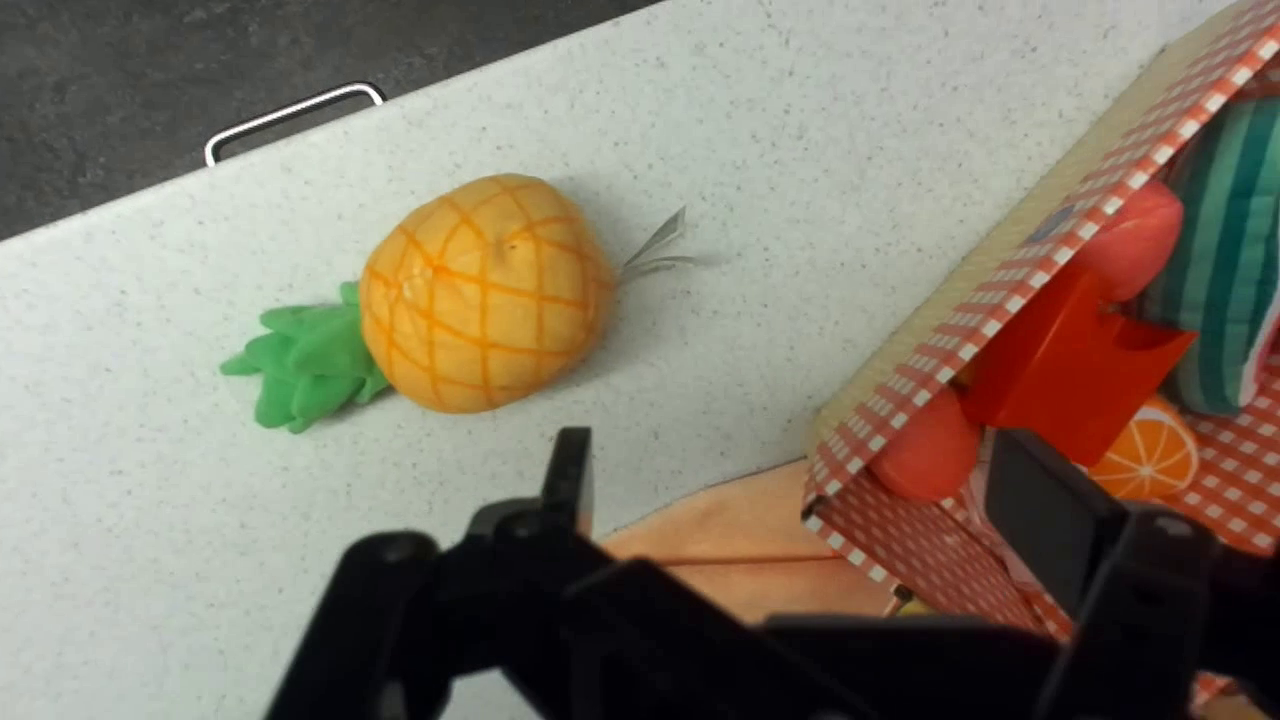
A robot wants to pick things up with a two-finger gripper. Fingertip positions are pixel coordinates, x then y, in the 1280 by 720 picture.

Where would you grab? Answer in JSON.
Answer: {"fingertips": [[393, 215], [577, 378]]}

